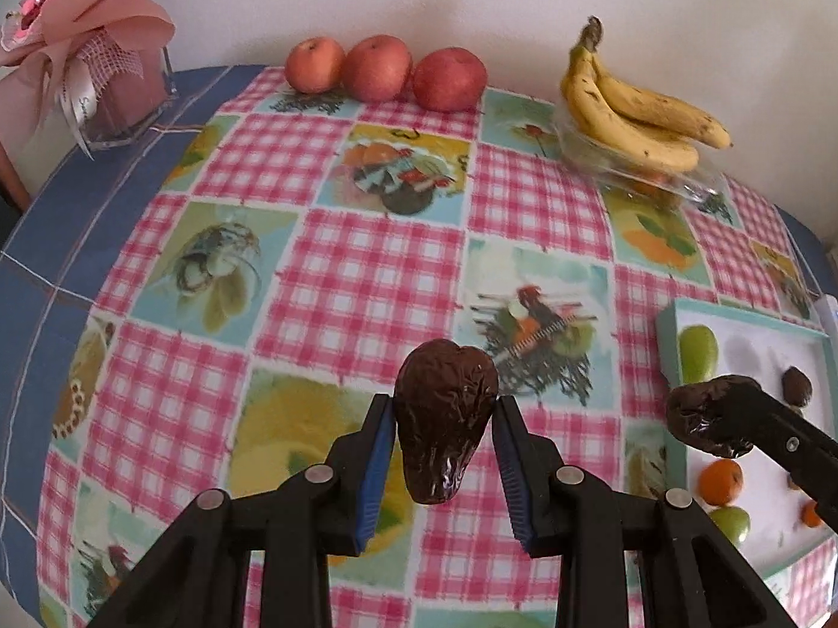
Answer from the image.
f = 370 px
Looking at this image, is the dark wrinkled fruit @ (444, 392) placed to the right or the left of the orange @ (721, 479)? Return JSON.
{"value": "left"}
Does the dark wrinkled fruit @ (444, 392) have a width above 4 centimetres? Return JSON.
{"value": false}
Is the dark wrinkled fruit @ (444, 392) a place that the orange @ (721, 479) reaches by moving closer to the camera or farther from the camera? Return JSON.
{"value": "closer"}
